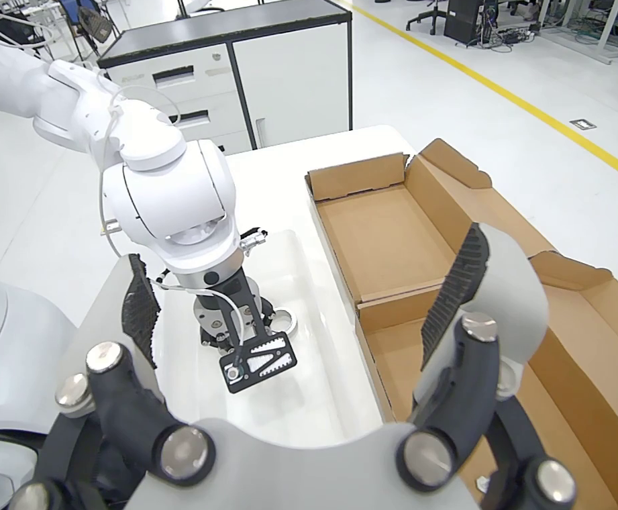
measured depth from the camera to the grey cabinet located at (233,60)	923mm
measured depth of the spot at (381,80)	2635mm
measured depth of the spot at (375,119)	2224mm
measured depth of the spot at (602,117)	1965mm
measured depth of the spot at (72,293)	1485mm
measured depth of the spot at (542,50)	2743mm
